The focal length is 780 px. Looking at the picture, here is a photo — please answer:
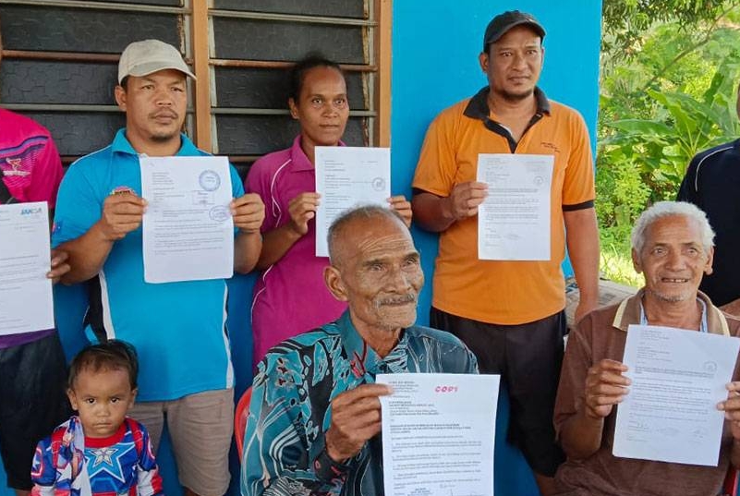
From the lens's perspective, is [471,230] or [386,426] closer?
[386,426]

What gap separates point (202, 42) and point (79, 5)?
52cm

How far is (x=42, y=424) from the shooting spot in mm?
3047

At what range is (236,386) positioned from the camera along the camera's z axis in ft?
12.3

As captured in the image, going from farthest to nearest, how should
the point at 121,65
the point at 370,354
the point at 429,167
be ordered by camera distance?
the point at 429,167, the point at 121,65, the point at 370,354

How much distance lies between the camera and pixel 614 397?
8.14 ft

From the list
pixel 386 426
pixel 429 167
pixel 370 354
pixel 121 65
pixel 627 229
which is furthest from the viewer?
pixel 627 229

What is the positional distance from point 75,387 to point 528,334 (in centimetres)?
195

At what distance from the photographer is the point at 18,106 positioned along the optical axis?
3251 millimetres

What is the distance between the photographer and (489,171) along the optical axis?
133 inches

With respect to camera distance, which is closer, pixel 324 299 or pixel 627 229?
pixel 324 299

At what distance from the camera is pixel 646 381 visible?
2.46 metres

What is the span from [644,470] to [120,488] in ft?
6.26

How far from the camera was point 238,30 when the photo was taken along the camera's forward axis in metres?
3.59

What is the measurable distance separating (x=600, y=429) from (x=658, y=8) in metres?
10.0

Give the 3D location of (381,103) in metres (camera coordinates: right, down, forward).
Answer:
(0.05, -0.71, 3.88)

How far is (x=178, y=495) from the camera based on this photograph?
3.68m

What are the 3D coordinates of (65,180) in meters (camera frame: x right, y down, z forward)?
(-1.16, -0.26, 2.99)

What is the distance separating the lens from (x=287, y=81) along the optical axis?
12.0 ft

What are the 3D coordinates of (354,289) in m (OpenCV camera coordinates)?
(-0.04, 0.11, 2.10)

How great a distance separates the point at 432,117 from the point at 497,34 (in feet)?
2.23

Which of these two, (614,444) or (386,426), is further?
(614,444)

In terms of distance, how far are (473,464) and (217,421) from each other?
161cm
